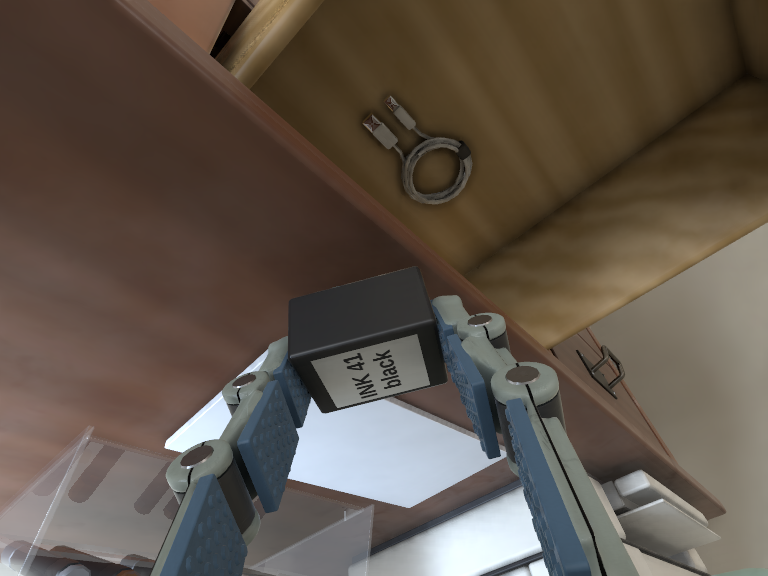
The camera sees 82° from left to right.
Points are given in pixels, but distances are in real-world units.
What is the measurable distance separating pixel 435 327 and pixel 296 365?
5.3 cm

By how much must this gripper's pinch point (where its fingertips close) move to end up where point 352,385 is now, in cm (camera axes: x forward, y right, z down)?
(0.6, -0.7, 0.9)

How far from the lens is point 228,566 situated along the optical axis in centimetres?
9.8

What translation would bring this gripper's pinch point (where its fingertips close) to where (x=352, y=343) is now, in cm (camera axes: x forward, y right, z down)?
(-1.0, -0.6, -0.9)

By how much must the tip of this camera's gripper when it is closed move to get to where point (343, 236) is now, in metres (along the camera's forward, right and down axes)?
(0.041, -0.014, -0.054)

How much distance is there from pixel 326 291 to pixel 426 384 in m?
0.056

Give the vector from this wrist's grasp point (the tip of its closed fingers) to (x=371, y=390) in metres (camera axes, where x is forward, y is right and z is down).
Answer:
(0.011, 0.000, 0.012)

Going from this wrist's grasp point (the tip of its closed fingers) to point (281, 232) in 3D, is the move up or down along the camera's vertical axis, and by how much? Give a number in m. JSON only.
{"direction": "up", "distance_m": 0.055}

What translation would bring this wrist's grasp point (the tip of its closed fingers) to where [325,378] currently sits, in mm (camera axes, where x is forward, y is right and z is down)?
(1, -17, 6)

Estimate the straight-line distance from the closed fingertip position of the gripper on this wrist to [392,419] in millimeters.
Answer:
164

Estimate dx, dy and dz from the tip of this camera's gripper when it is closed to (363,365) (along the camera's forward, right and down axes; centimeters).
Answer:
(-0.1, -0.3, 0.0)

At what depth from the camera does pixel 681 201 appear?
40.4cm

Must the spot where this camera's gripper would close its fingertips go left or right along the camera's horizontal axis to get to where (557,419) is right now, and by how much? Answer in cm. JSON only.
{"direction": "right", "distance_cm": 4.5}

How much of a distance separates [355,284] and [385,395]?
0.157ft

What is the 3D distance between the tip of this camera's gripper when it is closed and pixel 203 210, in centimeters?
9.8

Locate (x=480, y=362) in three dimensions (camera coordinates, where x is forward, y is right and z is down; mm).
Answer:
(123, 27, 21)

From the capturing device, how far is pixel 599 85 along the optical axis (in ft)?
1.338

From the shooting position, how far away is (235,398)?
0.143m

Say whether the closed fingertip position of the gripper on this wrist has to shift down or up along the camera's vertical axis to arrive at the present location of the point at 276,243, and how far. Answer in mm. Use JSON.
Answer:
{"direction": "up", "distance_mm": 50}

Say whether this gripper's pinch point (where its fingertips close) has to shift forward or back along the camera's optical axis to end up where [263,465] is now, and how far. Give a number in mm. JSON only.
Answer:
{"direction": "back", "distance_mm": 48}
